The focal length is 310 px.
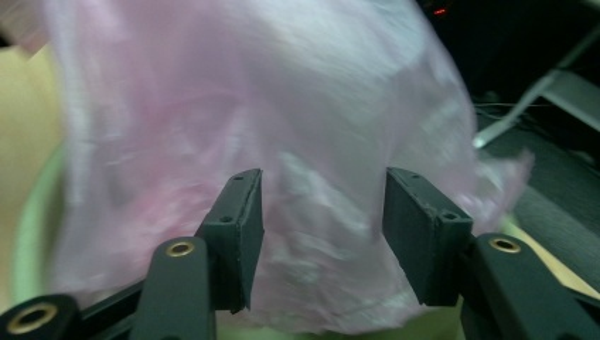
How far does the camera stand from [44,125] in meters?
0.367

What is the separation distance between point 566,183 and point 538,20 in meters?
0.802

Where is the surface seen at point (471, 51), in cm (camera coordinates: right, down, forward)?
(86.6, -59.6, 152.4)

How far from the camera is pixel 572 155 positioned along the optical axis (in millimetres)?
1667

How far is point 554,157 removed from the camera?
5.341 ft

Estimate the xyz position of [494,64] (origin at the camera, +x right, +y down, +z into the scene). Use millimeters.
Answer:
(952, -517, 1480)

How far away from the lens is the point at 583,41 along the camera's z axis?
4.337 feet

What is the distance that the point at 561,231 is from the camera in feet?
4.327

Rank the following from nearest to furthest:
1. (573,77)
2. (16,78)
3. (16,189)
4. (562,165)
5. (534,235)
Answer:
(16,189) → (16,78) → (534,235) → (573,77) → (562,165)

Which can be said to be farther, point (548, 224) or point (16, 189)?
point (548, 224)

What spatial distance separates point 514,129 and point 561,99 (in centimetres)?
26.9

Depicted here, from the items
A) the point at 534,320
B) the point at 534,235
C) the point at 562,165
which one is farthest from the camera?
the point at 562,165

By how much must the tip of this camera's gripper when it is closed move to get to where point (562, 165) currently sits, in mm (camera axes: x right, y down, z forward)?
(1380, -40, 1491)

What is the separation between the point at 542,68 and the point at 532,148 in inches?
16.05

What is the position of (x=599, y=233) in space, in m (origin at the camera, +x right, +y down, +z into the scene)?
(1.334, 0.275, 1.357)

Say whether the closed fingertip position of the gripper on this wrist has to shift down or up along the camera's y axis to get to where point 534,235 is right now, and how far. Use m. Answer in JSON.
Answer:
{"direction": "down", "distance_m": 0.263}

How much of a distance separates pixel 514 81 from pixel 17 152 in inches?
80.58

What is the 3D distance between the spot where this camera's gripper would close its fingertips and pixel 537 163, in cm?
189.7

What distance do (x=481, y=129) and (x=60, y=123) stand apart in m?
1.770

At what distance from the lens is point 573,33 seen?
1.361 meters

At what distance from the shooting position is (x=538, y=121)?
1.712 meters

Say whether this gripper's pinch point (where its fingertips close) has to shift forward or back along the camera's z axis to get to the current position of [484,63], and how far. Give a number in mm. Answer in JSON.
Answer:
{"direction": "forward", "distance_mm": 1333}

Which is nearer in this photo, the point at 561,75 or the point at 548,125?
the point at 561,75

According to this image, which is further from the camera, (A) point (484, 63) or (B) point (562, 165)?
(B) point (562, 165)

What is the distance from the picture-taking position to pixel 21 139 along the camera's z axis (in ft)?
1.146

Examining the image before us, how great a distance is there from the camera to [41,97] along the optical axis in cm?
39.2

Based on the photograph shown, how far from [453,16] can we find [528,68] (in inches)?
18.66
